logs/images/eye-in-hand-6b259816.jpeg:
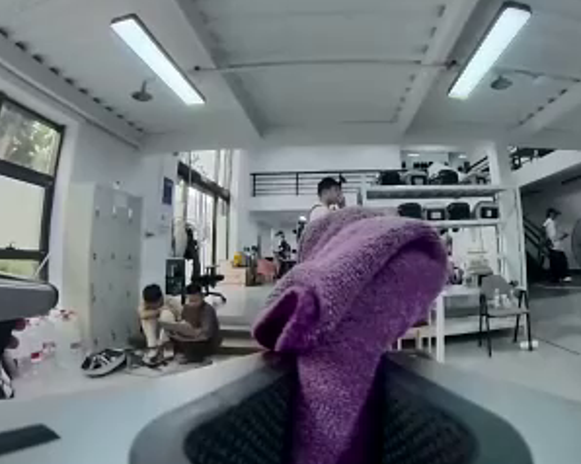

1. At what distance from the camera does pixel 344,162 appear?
4.69 meters
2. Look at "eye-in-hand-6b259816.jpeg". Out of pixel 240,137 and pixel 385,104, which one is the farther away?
pixel 240,137
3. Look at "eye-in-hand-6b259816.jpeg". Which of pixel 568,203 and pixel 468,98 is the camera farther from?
pixel 568,203
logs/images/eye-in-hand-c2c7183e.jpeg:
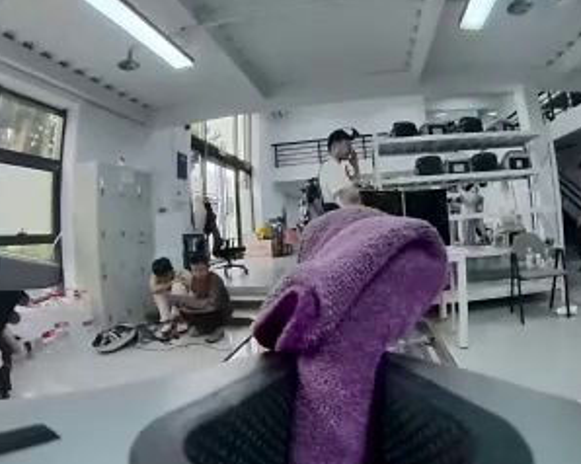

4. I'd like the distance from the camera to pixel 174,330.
3.03 meters
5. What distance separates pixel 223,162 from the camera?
5.10 meters
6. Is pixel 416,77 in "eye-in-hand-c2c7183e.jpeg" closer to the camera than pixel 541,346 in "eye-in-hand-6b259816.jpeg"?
no
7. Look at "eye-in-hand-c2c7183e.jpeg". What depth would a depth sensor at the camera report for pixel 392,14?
2.16 meters
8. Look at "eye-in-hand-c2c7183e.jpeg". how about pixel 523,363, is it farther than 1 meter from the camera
yes
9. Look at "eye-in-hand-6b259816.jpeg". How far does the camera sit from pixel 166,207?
4.96 meters
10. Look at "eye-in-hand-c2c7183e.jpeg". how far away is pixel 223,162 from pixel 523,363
4.96 meters
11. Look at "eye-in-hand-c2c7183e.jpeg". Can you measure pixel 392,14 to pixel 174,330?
3.78 meters
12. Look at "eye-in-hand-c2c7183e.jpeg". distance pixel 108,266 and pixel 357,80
3.65 meters
